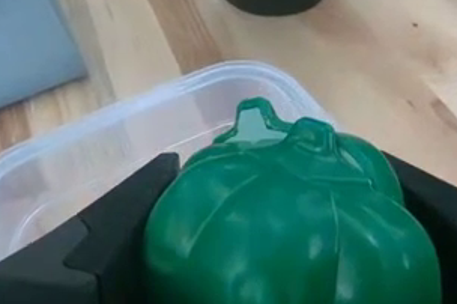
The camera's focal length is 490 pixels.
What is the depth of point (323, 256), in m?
0.06
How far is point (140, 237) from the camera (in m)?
0.07
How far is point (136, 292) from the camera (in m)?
0.08
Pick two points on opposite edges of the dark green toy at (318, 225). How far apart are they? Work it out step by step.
Real span ≈ 3.9 cm
Edges: (148, 225), (418, 225)
Apparent span = 418 − 148 = 270 px
